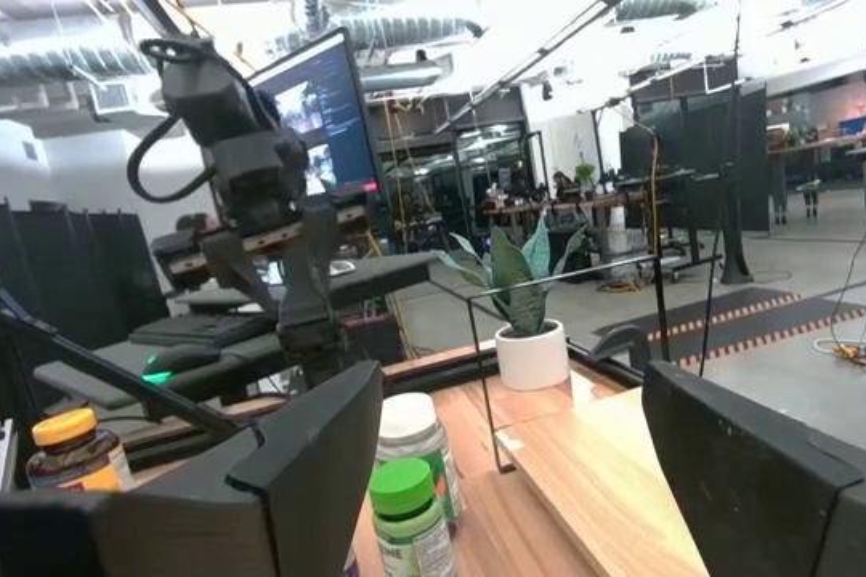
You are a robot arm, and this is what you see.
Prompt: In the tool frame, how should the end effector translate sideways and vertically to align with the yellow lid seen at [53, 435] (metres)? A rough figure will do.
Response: 0.31 m left, 0.17 m down.

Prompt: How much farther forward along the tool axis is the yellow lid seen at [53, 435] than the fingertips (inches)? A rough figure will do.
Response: ~8 in.

